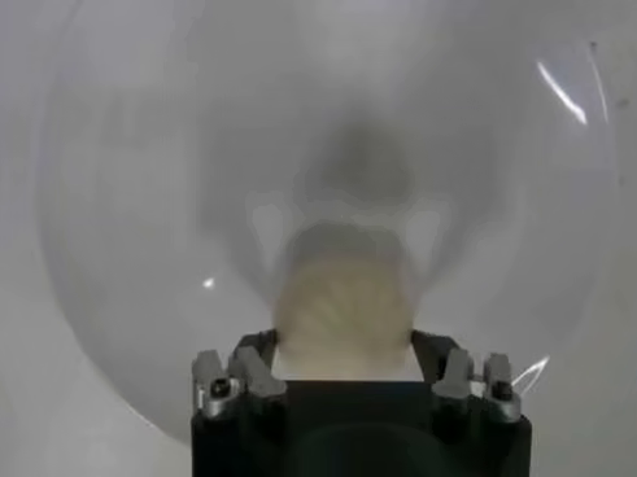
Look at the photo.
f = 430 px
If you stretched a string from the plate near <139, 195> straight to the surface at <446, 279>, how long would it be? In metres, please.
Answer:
0.187 metres
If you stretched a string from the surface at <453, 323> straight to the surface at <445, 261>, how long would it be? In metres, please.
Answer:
0.041 metres
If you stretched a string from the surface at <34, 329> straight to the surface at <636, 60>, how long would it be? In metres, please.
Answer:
0.397 metres
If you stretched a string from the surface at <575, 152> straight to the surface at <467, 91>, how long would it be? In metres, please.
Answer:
0.079 metres
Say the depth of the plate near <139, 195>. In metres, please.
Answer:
0.234 metres
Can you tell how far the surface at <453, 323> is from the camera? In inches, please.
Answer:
10.5 inches
